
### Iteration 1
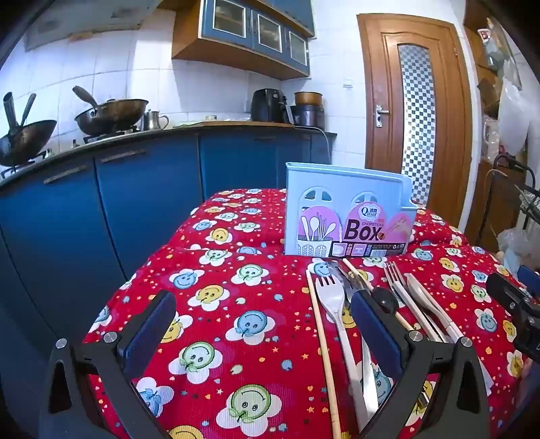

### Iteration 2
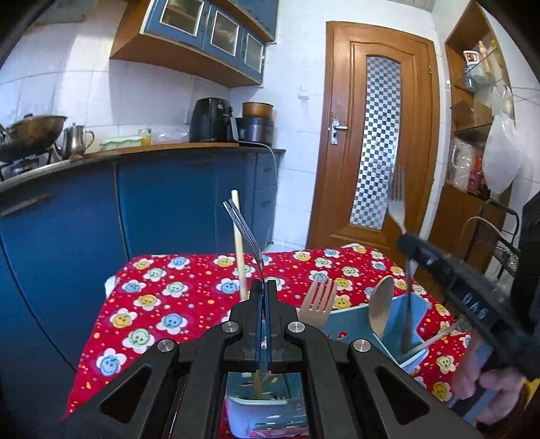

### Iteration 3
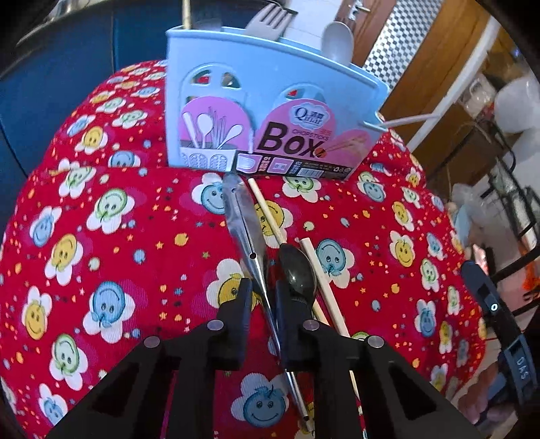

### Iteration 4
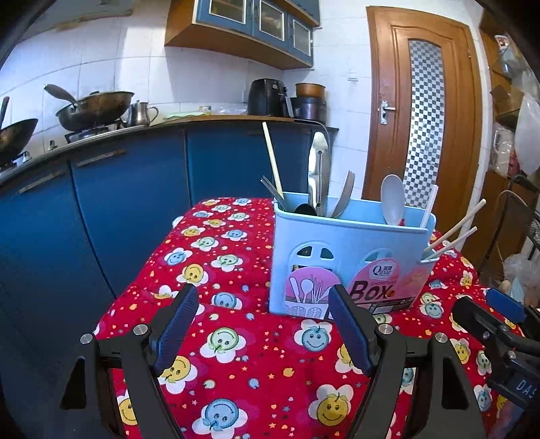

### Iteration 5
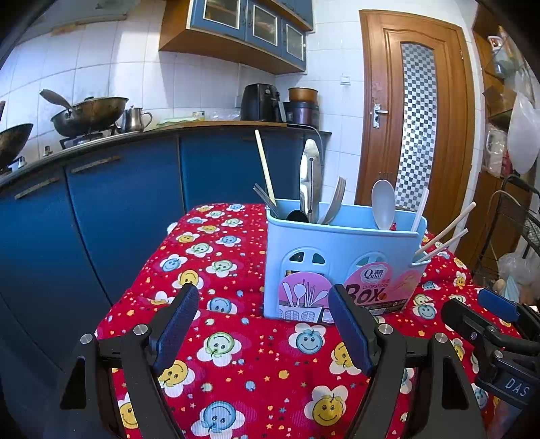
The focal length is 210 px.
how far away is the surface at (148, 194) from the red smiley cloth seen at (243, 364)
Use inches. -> around 23.3 inches
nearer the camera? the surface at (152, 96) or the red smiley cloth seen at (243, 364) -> the red smiley cloth seen at (243, 364)
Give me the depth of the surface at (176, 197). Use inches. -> around 26.2 inches
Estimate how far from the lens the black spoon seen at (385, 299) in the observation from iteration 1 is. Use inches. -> around 6.6 inches
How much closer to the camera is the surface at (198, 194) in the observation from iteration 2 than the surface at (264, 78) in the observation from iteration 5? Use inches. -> 23.5 inches
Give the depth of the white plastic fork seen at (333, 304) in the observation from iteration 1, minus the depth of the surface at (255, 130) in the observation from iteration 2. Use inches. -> -43.4 inches
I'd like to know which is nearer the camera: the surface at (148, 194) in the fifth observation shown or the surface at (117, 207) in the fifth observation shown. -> the surface at (117, 207) in the fifth observation shown
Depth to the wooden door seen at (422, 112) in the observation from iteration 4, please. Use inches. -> around 36.6 inches
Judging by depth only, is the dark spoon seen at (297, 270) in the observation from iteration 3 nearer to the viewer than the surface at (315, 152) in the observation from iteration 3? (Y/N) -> Y
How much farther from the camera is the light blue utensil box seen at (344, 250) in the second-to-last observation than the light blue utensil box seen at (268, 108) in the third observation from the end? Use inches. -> 1.7 inches
